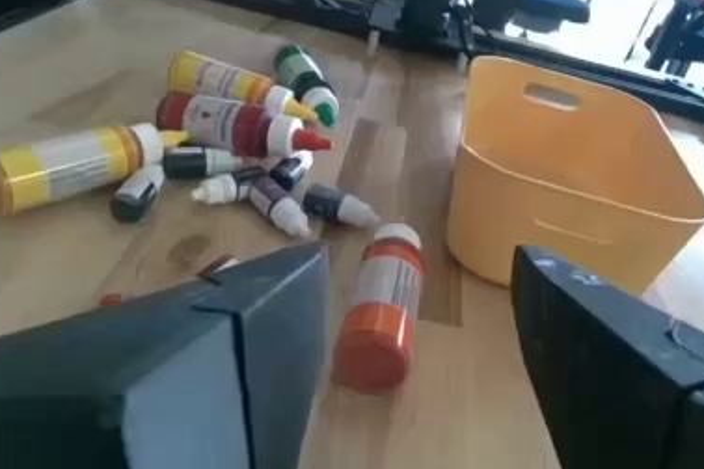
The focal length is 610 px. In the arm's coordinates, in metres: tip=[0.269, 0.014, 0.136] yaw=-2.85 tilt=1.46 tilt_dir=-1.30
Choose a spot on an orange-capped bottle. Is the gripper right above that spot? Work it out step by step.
Orange-capped bottle: pixel (373, 347)
Where the gripper would land: below the picture
Offset right in the picture ≈ 0.016 m
Offset up in the picture ≈ 0.106 m
Picture right, in the arm's axes = (cos(yaw), sin(yaw)) = (cos(-2.85), sin(-2.85)) = (-0.958, -0.287)
Picture up, in the arm's axes = (-sin(yaw), cos(yaw)) = (0.287, -0.958)
Move = offset right * picture right + offset up * picture up = 0.016 * (-0.958, -0.287) + 0.106 * (0.287, -0.958) = (0.015, -0.106) m
Goal = tip + move = (0.269, 0.014) + (0.015, -0.106) = (0.284, -0.092) m
Distance to move = sqrt(0.015^2 + (-0.106)^2) = 0.107 m
Lined up (within 0.02 m)? 0.107 >= 0.02, so no
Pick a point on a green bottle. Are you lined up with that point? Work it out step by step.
Green bottle: pixel (298, 73)
Where the gripper would land: below the picture
Offset right in the picture ≈ -0.049 m
Offset up in the picture ≈ 0.410 m
Picture right, in the arm's axes = (cos(yaw), sin(yaw)) = (cos(-2.85), sin(-2.85)) = (-0.958, -0.287)
Picture up, in the arm's axes = (-sin(yaw), cos(yaw)) = (0.287, -0.958)
Move = offset right * picture right + offset up * picture up = -0.049 * (-0.958, -0.287) + 0.410 * (0.287, -0.958) = (0.165, -0.379) m
Goal = tip + move = (0.269, 0.014) + (0.165, -0.379) = (0.434, -0.365) m
Distance to move = sqrt(0.165^2 + (-0.379)^2) = 0.413 m
Lined up (within 0.02 m)? 0.413 >= 0.02, so no
